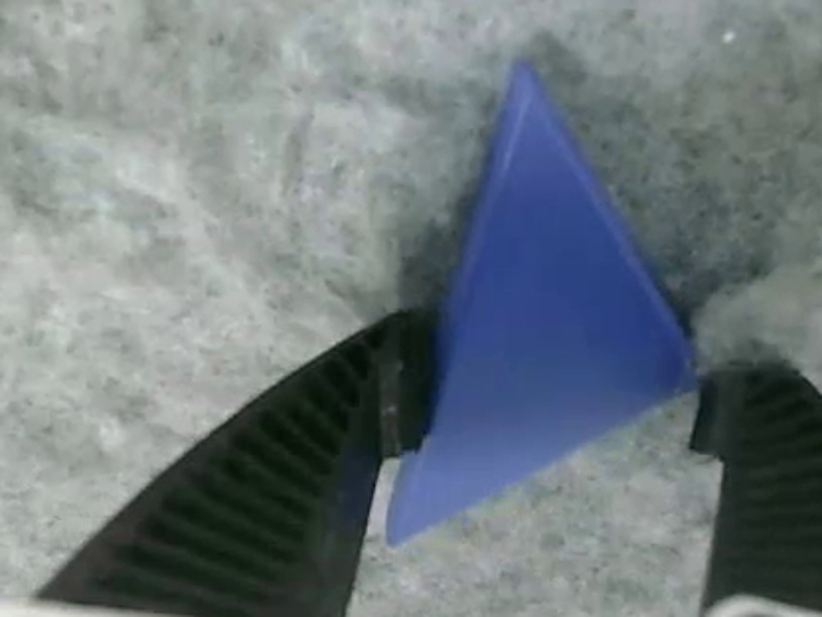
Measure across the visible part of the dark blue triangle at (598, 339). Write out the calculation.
Physical size ≈ 3.3 cm
Opposite edges: (445, 300), (692, 364)
Size in pixels = √((692 − 445)² + (364 − 300)²) = 255 px
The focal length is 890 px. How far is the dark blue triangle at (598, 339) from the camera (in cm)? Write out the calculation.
Distance = focal length × physical size / size in pixels = 890 × 3.3 / 255 = 11.5 cm
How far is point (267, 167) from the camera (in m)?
0.11
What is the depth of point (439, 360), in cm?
11.5
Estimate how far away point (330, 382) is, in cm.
10.7
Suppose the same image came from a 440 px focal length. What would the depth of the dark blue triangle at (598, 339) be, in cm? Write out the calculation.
Distance = focal length × physical size / size in pixels = 440 × 3.3 / 255 = 5.7 cm
